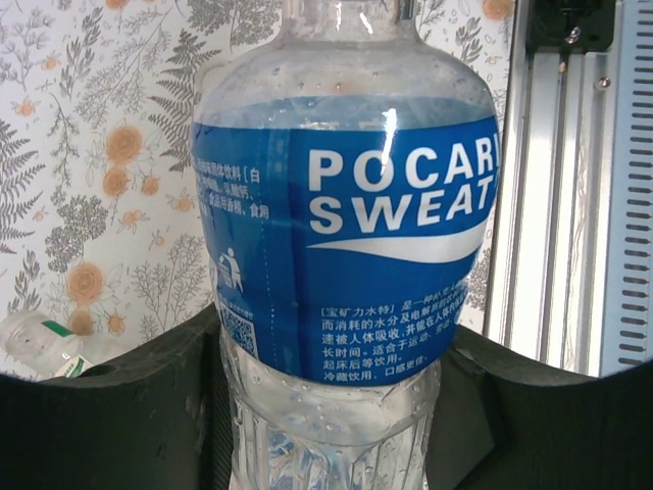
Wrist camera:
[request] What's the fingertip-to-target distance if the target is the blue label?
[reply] 88 mm
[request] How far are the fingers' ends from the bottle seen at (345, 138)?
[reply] 96 mm
